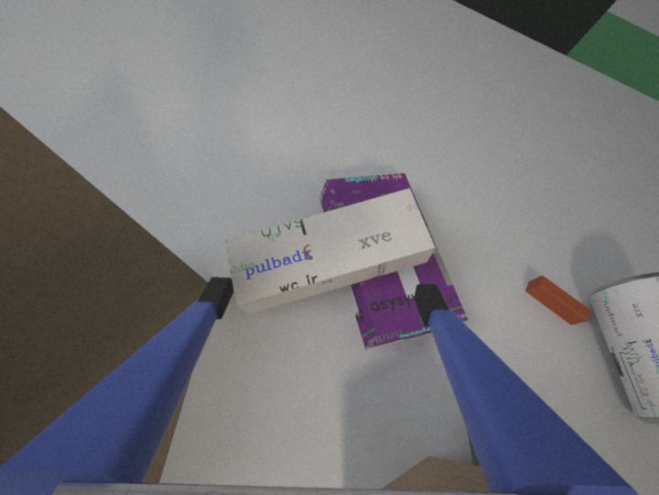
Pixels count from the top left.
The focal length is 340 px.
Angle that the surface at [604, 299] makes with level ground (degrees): 80
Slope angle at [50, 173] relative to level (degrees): 67
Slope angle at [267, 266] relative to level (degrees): 19
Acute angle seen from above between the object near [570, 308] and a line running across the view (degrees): 35
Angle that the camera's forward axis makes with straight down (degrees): 30
